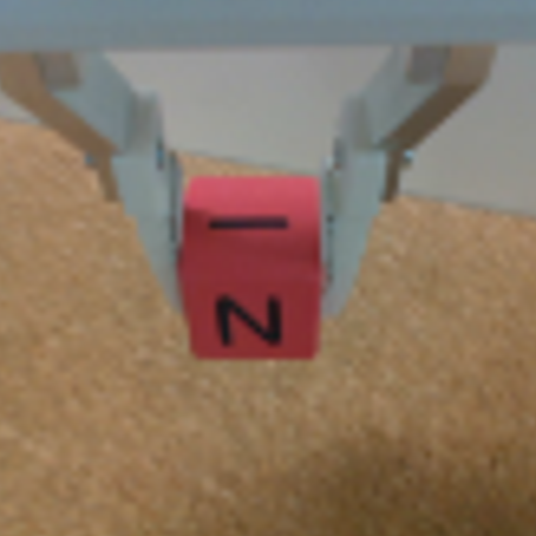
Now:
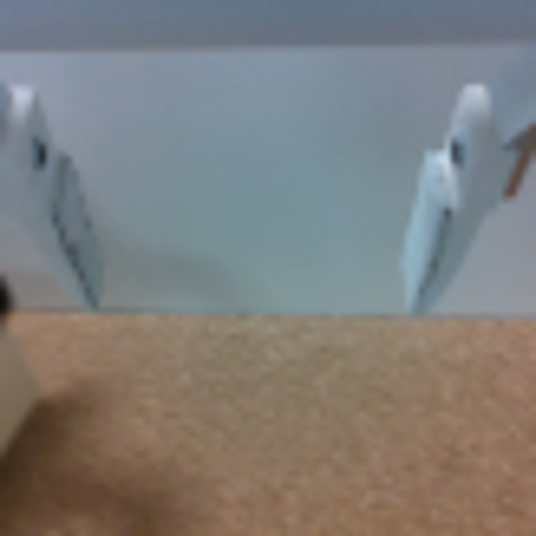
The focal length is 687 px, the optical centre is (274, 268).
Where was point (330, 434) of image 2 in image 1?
[124, 284]
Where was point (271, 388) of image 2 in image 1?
[77, 223]
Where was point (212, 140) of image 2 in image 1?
out of view
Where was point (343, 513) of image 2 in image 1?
[108, 372]
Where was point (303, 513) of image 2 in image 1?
[65, 365]
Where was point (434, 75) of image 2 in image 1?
out of view
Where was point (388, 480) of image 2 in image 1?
[171, 344]
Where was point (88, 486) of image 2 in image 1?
out of view
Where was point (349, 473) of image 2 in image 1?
[131, 330]
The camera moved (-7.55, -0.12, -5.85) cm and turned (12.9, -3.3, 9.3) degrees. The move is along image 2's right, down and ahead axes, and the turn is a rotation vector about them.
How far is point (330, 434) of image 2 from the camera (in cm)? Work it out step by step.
In image 1: (124, 284)
Lens distortion: small
Corrected for the turn = (124, 284) rotated by (-12.9, 3.3, -9.3) degrees = (178, 462)
Shift in x = 178 - 330 = -152 px
Pixels from centre = 178 - 274 = -96 px
Depth = (focal length · move right - pixels from centre · move ahead) / shift = (687 · (-7.55) - (-96) · (-5.85)) / (-152) = (-5186.85 - 561.6) / (-152) = -5748.45 / (-152) = 37.8 cm
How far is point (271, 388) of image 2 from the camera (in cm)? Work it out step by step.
In image 1: (77, 223)
Lens distortion: small
Corrected for the turn = (77, 223) rotated by (-12.9, 3.3, -9.3) degrees = (124, 407)
Shift in x = 124 - 271 = -147 px
Pixels from centre = 124 - 274 = -150 px
Depth = (focal length · move right - pixels from centre · move ahead) / shift = (687 · (-7.55) - (-150) · (-5.85)) / (-147) = (-5186.85 - 877.5) / (-147) = -6064.35 / (-147) = 41.3 cm
